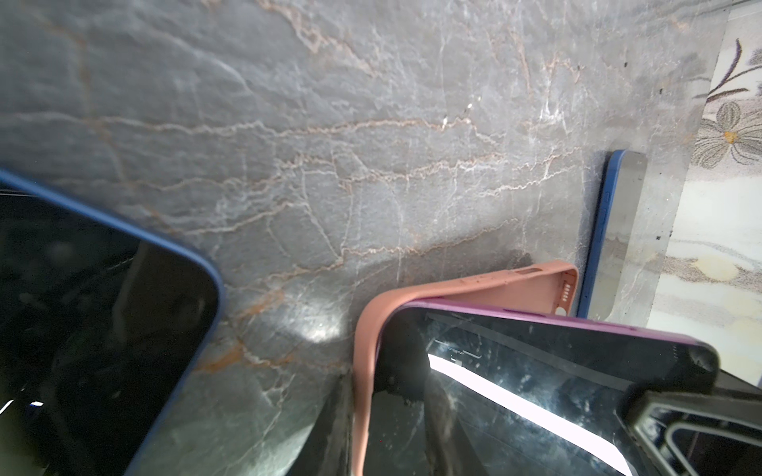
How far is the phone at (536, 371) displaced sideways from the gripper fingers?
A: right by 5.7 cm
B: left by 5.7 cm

A

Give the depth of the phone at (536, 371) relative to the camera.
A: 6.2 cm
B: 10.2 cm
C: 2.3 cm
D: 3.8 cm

B

